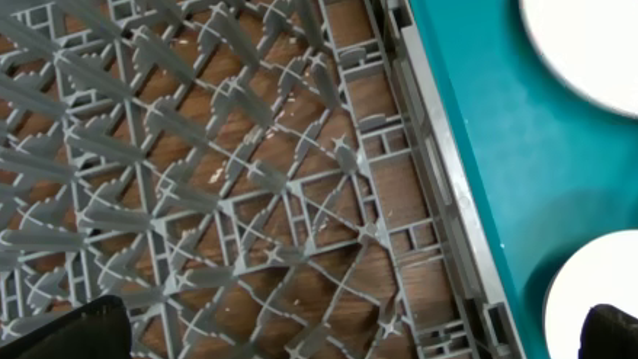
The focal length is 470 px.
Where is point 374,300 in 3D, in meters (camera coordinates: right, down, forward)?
(0.038, 0.082, 0.327)

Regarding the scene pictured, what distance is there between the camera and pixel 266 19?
1.181 feet

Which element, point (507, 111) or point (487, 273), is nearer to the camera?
point (487, 273)

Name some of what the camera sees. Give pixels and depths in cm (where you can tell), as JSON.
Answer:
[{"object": "grey rack", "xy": [182, 111]}, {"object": "teal tray", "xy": [474, 82], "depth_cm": 35.3}]

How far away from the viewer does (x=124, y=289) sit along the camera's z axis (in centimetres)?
35.5

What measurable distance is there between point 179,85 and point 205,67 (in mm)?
25

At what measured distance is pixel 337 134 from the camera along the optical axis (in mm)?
355

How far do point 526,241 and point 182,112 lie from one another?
279mm

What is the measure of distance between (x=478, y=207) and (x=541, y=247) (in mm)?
52

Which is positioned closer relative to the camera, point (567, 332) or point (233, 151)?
point (567, 332)

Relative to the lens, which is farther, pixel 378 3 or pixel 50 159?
pixel 50 159

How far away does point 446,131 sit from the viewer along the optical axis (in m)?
0.25

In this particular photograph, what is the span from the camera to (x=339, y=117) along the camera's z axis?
35.7 cm

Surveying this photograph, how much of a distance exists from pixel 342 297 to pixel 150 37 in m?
0.22

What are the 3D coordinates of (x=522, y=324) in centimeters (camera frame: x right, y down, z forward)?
(14.1, 10.1, 32.2)

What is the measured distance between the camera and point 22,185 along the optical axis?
0.38m

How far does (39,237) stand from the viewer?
0.33 metres

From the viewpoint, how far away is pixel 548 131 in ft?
1.11
